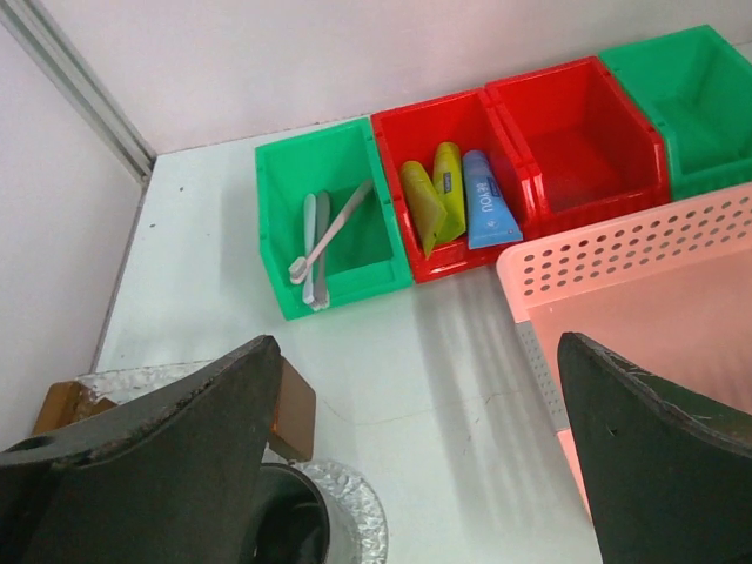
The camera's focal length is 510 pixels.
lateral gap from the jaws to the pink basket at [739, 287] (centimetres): right: 28
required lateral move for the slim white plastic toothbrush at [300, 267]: left
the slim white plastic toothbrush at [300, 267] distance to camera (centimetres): 44
